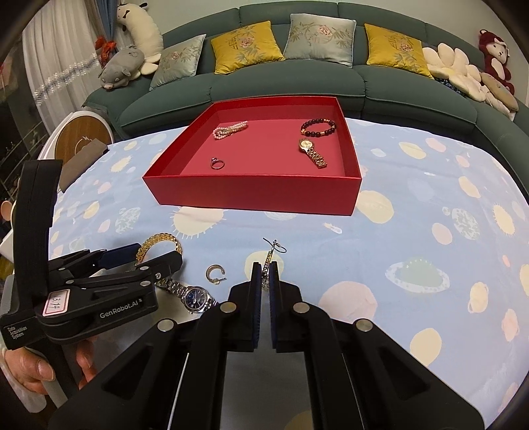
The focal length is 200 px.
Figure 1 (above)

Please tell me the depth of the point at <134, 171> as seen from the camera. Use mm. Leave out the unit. 331
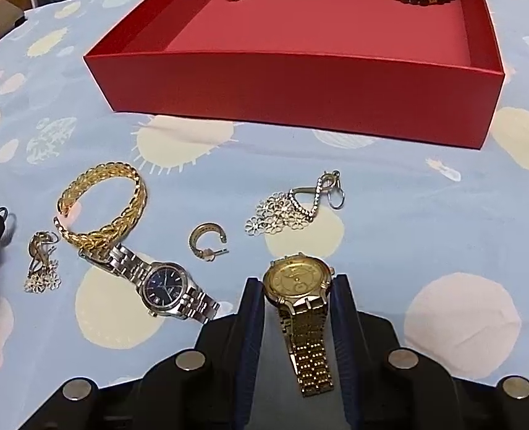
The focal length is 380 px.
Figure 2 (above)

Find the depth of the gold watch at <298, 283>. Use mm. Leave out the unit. 122
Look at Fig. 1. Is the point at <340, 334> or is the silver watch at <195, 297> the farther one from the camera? silver watch at <195, 297>
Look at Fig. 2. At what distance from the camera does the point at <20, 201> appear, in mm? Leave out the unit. 222
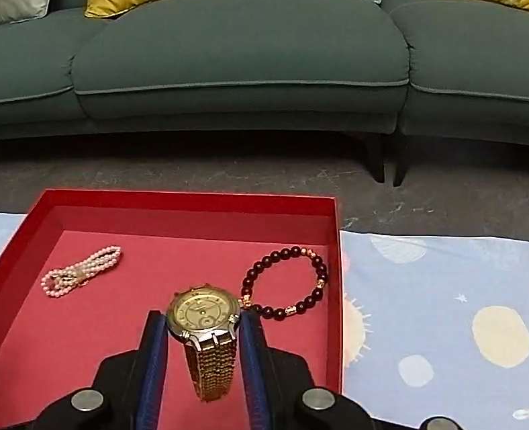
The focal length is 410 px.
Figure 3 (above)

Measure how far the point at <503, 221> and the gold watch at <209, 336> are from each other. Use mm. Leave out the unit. 973
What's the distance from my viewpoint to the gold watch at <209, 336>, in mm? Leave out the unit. 112
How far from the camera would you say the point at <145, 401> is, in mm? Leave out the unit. 78
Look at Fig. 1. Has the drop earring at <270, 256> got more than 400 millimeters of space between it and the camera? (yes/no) No.
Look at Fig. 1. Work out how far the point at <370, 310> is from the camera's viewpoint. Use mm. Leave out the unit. 133
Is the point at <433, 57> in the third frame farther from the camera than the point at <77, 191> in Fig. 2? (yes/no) Yes.
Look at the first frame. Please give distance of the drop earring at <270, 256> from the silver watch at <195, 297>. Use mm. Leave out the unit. 76
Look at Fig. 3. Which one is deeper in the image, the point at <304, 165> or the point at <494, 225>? point at <304, 165>
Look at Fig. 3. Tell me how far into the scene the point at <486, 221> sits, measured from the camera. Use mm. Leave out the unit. 882
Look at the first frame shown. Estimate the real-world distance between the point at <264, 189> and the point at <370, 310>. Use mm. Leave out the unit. 143
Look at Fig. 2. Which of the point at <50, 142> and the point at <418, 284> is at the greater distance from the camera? point at <50, 142>
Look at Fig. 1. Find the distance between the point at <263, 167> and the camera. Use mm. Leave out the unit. 268
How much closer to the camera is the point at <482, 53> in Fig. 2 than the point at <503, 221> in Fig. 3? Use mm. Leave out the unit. 706
